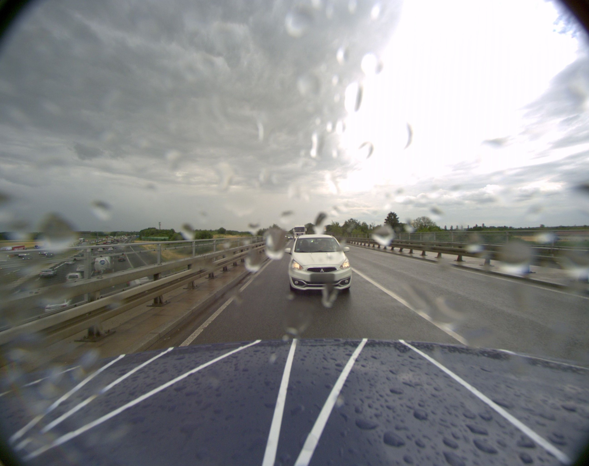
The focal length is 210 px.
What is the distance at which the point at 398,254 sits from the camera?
13795 millimetres

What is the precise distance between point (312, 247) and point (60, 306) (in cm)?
669

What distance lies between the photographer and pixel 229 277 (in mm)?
7840

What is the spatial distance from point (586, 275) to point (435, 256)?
7.33 meters

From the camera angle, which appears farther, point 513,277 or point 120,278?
point 513,277

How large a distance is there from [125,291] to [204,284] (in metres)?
3.25

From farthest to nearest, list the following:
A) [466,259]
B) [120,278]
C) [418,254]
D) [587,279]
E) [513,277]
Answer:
[418,254] → [466,259] → [513,277] → [587,279] → [120,278]

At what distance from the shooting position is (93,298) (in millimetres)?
2900

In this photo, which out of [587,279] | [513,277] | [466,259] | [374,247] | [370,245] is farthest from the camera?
[370,245]

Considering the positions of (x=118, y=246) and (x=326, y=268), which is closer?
(x=326, y=268)

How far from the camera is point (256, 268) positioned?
10.1 meters

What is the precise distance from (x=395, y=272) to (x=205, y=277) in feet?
23.3

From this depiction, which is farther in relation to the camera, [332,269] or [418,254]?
[418,254]

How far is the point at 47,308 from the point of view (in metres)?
2.37

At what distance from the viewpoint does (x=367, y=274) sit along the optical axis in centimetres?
805

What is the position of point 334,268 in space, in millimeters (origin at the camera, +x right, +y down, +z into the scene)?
(995, 845, 5332)

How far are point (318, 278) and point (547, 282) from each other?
6.67 m

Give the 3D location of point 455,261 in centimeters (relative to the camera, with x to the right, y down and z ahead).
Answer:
(783, 127, 1014)

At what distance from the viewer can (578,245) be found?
30.8m

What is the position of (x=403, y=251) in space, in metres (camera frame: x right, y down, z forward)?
(8.05, 1.23, 15.42)

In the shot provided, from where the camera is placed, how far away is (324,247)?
7.54 m

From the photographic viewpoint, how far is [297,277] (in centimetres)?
529

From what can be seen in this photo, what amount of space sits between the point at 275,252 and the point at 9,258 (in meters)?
107
